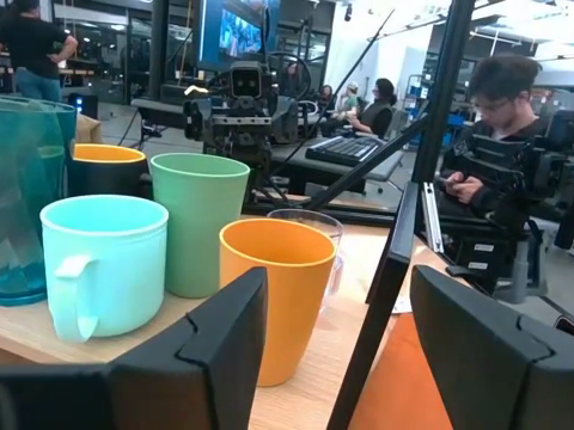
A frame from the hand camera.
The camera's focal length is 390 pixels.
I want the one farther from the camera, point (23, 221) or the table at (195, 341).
Point (23, 221).
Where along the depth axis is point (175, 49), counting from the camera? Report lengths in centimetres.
Approximately 117.4 centimetres.
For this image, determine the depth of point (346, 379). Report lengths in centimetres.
Approximately 19.4 centimetres.
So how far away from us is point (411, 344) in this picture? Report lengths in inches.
Approximately 16.0 inches.
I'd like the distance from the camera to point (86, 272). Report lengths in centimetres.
Approximately 26.9 centimetres.
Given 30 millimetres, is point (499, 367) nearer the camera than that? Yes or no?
No.
